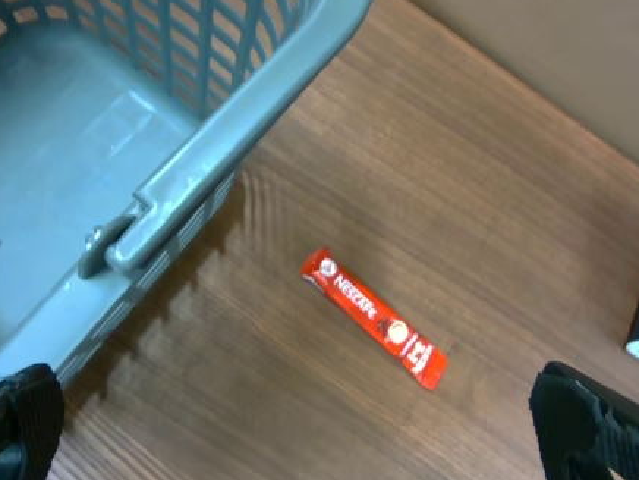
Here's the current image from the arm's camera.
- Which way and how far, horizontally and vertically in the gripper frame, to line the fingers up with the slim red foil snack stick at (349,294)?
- 4.3 cm right and 17.1 cm down
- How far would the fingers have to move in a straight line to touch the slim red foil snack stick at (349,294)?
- Around 33.0 cm
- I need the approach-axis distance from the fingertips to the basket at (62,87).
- Around 34.2 cm
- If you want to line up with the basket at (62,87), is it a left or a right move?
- Left
